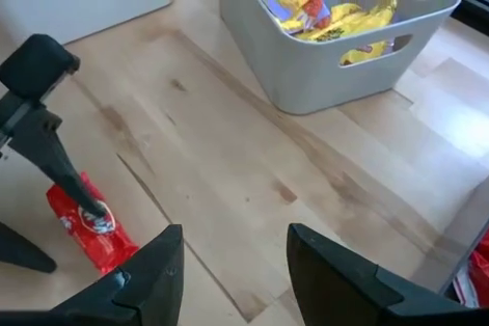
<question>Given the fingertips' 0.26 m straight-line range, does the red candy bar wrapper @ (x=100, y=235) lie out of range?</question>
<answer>Nope.</answer>
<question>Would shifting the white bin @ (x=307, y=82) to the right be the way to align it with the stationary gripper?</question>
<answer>Nope.</answer>
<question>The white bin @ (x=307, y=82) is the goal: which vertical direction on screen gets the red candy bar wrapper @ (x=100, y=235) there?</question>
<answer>Up.</answer>
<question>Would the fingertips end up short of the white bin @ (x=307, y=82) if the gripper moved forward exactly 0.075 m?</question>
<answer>Yep.</answer>
